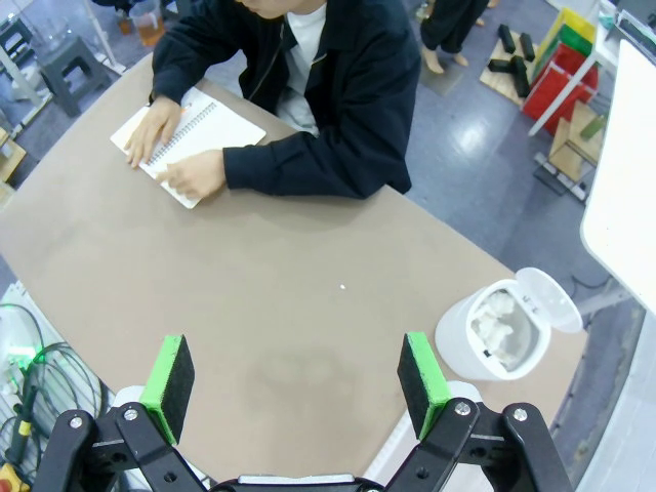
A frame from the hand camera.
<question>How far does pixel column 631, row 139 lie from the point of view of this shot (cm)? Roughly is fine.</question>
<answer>82 cm.</answer>
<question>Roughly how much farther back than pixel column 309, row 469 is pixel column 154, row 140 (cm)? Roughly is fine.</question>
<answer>14 cm.</answer>
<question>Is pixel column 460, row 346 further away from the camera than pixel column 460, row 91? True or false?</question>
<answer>False.</answer>
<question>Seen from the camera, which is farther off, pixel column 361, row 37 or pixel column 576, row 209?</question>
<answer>Pixel column 576, row 209.</answer>
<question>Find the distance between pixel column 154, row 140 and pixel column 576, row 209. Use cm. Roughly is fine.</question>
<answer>202 cm.</answer>
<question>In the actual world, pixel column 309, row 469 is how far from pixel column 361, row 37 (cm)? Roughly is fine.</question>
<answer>70 cm.</answer>
